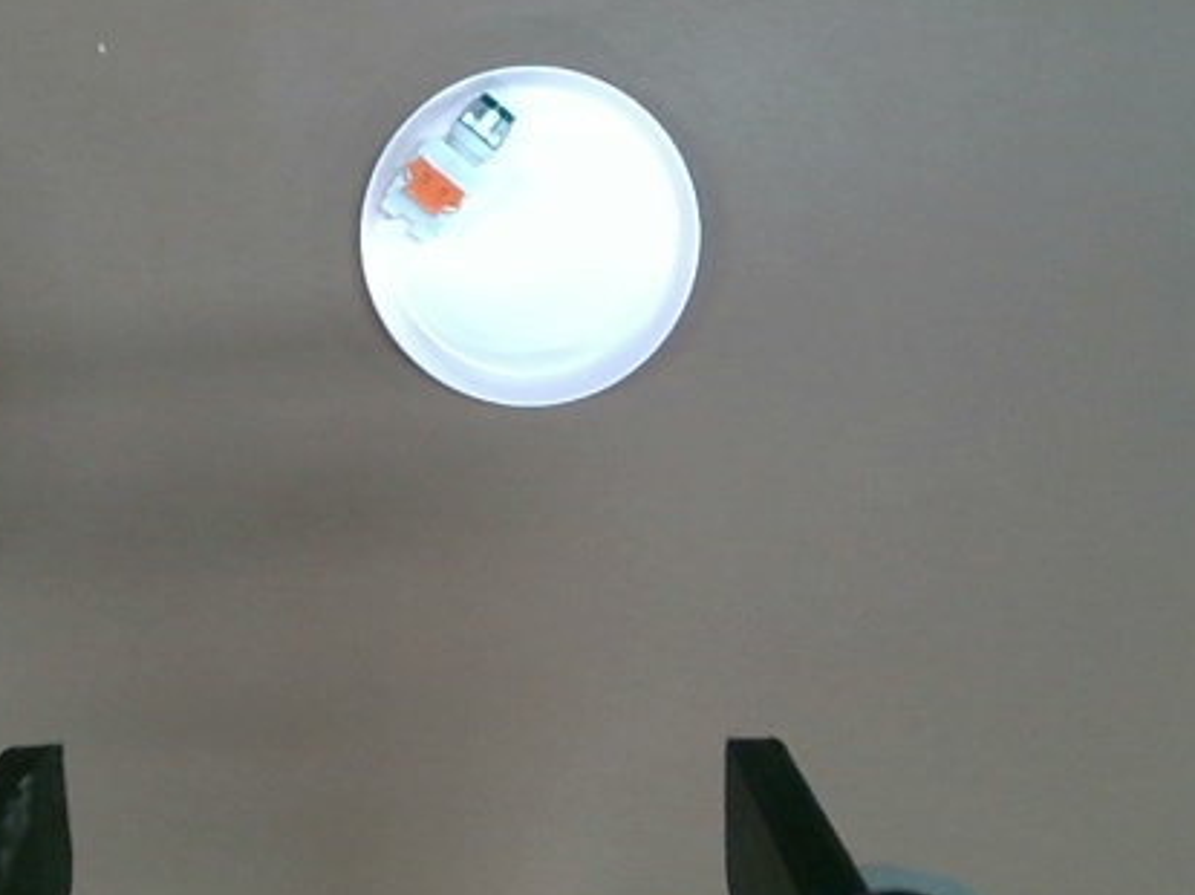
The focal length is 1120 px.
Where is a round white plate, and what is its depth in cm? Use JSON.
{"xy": [544, 293], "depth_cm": 62.5}
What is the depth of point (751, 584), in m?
0.652
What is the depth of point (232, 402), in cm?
64.2
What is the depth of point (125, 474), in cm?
64.9
